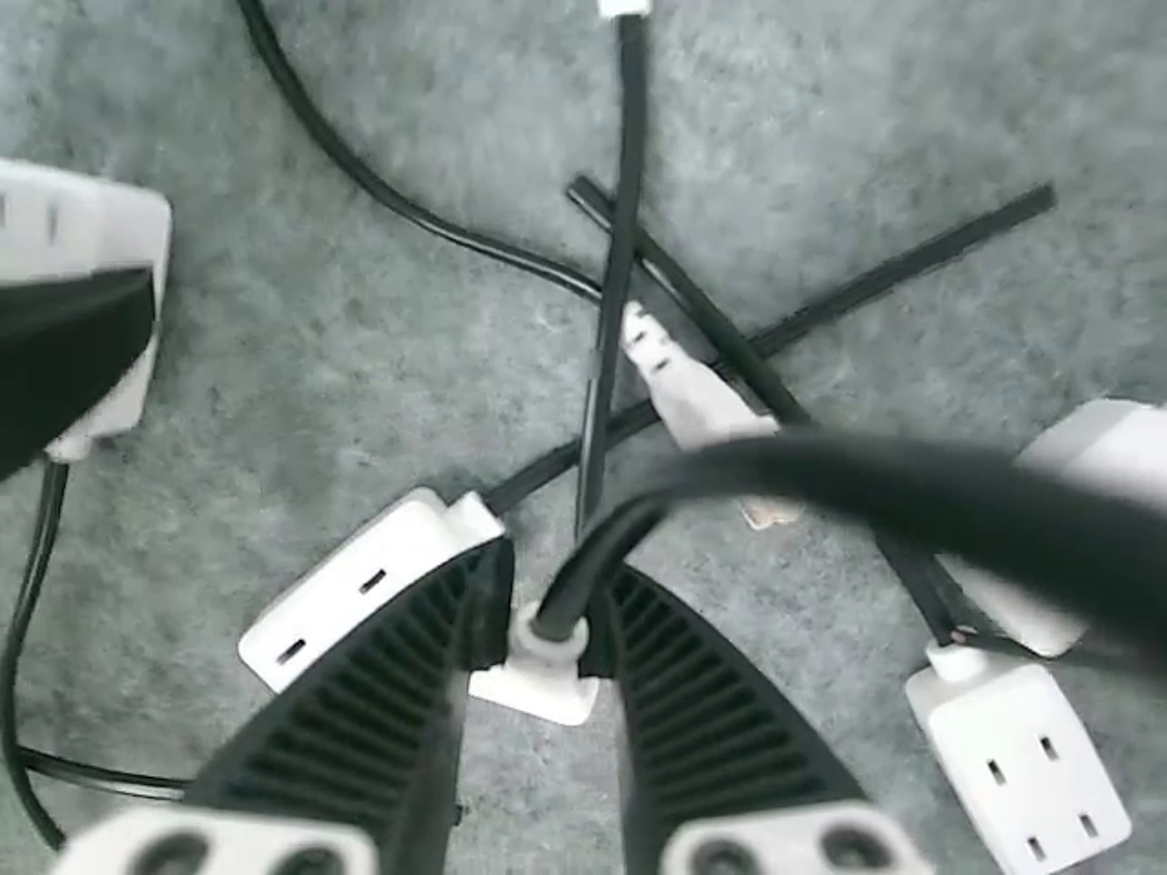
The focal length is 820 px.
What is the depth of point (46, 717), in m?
0.199
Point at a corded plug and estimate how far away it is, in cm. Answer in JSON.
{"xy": [699, 405], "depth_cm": 16.2}
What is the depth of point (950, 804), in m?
0.202
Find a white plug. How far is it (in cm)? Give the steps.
Position in the image: (1014, 751)
Edge pixels: (952, 783), (1078, 717)
Apparent span = √((1078 − 952)² + (783 − 717)²) = 142 px
Actual span ≈ 3.0 cm
Distance from the camera = focal length × actual span / apparent span = 820 × 3.0 / 142 = 17.3 cm
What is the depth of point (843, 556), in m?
0.188
